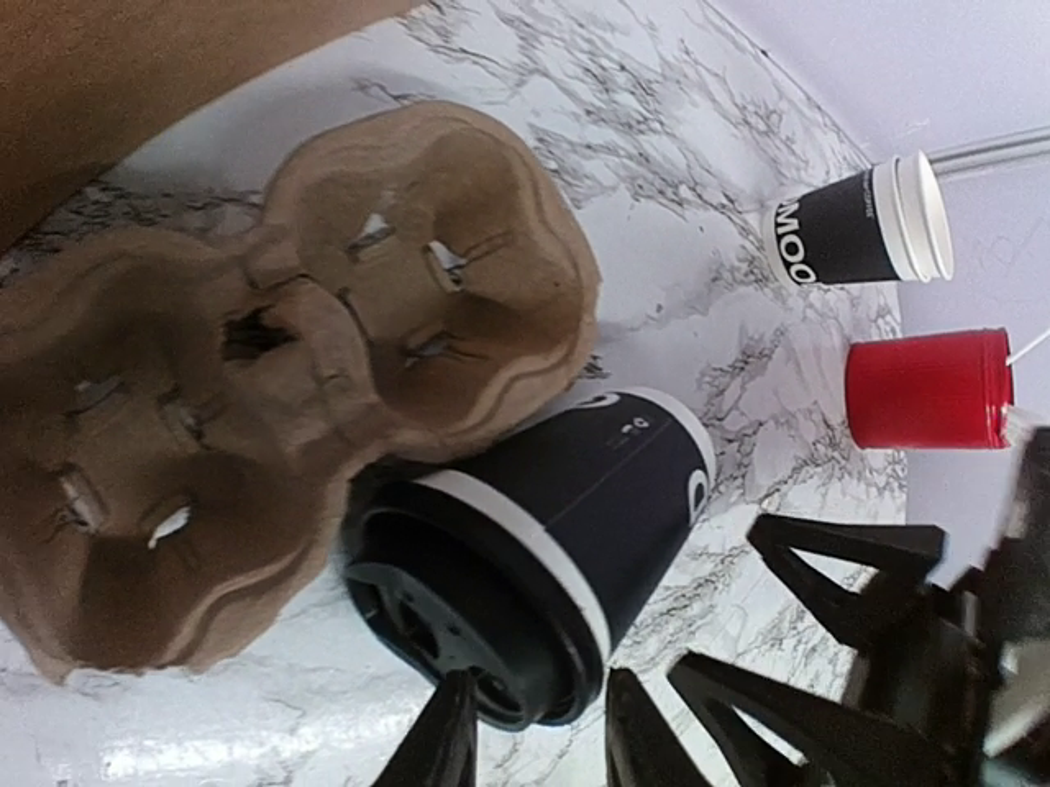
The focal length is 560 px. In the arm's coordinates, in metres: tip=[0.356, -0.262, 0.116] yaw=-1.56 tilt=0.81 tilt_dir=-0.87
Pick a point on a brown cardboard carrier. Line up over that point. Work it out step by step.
Brown cardboard carrier: pixel (205, 386)
Spot straight below the gripper: (394, 607)
Gap right in the picture ≈ -0.047 m
Gap up in the picture ≈ 0.062 m
Picture right, in the arm's axes = (cos(yaw), sin(yaw)) = (cos(-1.56), sin(-1.56)) = (0.011, -1.000)
Picture up, in the arm's axes = (-sin(yaw), cos(yaw)) = (1.000, 0.011)
Move = gap right * picture right + gap up * picture up = -0.047 * (0.011, -1.000) + 0.062 * (1.000, 0.011) = (0.061, 0.048) m
New position = tip + move = (0.356, -0.262) + (0.061, 0.048) = (0.417, -0.214) m
Length of the move = sqrt(0.061^2 + 0.048^2) = 0.078 m
Lined up to begin with (within 0.02 m)? 0.078 >= 0.02, so no
